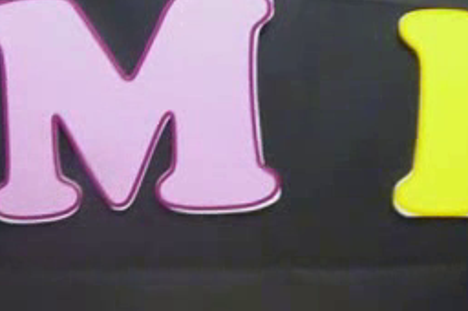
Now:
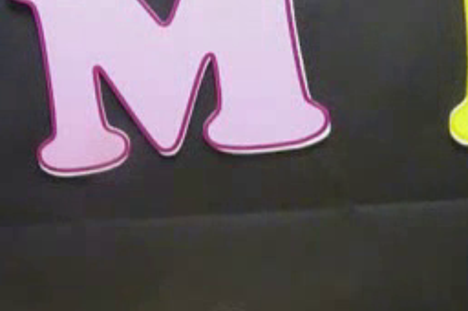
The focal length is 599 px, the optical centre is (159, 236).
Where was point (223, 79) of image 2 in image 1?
[180, 138]
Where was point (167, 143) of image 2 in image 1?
[118, 198]
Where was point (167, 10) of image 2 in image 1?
[132, 64]
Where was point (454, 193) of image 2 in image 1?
[392, 260]
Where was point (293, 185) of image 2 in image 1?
[238, 246]
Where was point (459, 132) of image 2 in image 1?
[402, 203]
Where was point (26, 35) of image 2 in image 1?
out of view
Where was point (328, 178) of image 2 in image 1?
[272, 241]
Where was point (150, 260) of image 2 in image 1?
[91, 310]
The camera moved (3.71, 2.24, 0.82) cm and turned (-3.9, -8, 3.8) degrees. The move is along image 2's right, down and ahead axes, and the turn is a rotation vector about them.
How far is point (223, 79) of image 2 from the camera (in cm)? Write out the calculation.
Same point in image 1: (180, 138)
Lens distortion: too large to triangulate
Depth: about 68.5 cm
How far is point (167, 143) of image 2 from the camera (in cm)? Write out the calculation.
Same point in image 1: (118, 198)
Lens distortion: too large to triangulate
Depth: about 71.9 cm
